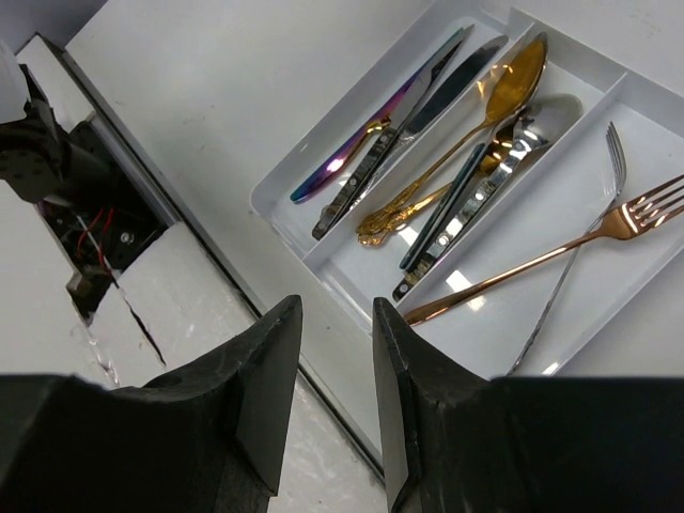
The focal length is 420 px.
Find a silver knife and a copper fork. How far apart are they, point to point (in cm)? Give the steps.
Silver knife: at (433, 68), depth ≈ 36.9 cm
Copper fork: at (649, 211), depth ≈ 27.3 cm
Difference in the image plane ≈ 18.3 cm
Depth difference = 36.9 - 27.3 = 9.6 cm
Distance = √(difference in the image plane² + depth difference²) = √(18.3² + 9.6²) = 20.7 cm
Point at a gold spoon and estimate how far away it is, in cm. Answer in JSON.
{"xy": [518, 82], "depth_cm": 31.6}
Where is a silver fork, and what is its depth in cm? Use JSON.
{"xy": [616, 150], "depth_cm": 30.8}
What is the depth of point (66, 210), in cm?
46.4
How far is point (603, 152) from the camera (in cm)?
31.1
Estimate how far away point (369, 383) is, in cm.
32.5
